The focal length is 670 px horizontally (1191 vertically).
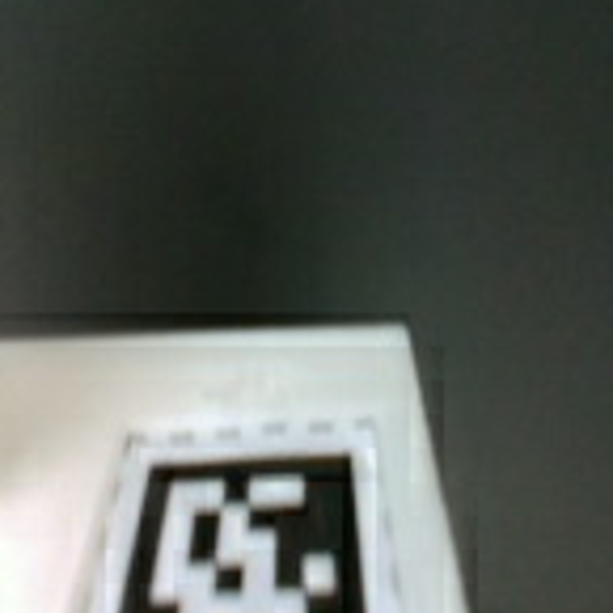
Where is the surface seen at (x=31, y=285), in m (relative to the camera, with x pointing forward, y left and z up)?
(0.146, 0.060, 0.003)

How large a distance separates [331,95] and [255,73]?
0.02m

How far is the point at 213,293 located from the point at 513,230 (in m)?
0.07

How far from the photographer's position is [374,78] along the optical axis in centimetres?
13.5

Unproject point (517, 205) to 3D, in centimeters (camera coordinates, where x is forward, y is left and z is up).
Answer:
(14.1, -4.5, 1.2)

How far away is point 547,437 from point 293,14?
79 millimetres

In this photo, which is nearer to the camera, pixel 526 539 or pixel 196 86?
pixel 196 86

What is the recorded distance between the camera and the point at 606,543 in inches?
6.23

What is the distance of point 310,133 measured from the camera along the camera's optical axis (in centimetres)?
13.8

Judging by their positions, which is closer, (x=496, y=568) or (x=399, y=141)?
(x=399, y=141)

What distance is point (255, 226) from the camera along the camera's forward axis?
143mm

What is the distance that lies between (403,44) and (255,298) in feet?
0.14

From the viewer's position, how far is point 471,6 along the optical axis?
0.434 feet

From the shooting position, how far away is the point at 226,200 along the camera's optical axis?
0.464 ft

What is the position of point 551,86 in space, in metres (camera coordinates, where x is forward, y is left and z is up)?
(0.135, -0.050, 0.025)

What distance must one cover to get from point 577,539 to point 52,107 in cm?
13.0

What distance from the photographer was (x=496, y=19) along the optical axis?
0.13 meters

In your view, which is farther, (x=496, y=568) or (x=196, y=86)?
(x=496, y=568)

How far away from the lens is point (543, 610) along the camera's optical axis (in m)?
0.16

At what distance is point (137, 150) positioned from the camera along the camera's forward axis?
139 millimetres

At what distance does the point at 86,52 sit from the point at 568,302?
106mm
